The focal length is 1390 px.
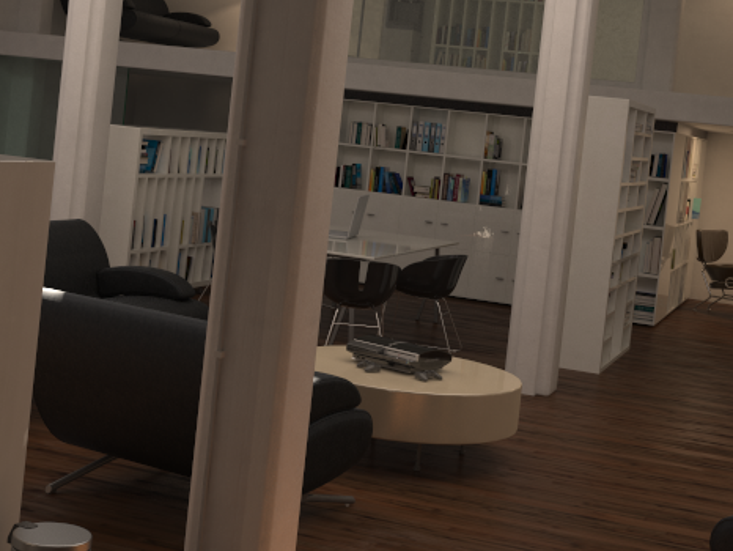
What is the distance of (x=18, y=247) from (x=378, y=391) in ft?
12.0

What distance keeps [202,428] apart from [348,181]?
507 inches

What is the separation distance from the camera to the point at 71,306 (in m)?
7.40

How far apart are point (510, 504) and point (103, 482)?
2440mm

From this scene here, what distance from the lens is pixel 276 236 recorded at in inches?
243

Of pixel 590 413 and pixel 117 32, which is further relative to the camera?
pixel 117 32

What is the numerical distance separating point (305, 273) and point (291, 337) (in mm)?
294

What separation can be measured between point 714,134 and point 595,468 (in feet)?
42.5

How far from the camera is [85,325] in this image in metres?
7.31

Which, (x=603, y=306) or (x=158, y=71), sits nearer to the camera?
(x=603, y=306)

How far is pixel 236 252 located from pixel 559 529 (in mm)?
3013

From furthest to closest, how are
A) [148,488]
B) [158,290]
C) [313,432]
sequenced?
[158,290], [148,488], [313,432]

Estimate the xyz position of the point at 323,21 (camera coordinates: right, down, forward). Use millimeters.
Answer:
(-190, -1115, 6055)

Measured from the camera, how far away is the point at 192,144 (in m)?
15.7

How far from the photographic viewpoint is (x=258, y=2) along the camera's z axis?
20.1ft

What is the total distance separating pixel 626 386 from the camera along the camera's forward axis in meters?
13.3

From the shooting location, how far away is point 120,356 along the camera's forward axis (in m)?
7.20

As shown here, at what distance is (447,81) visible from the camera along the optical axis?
709 inches

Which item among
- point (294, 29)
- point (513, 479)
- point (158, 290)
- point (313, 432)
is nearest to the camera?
point (294, 29)

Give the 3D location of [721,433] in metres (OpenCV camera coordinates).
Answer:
(2.88, 1.27, 11.51)

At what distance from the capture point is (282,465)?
249 inches

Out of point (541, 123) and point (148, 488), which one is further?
point (541, 123)

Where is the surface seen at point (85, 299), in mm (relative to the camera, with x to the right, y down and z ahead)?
(-1484, 126, 7403)
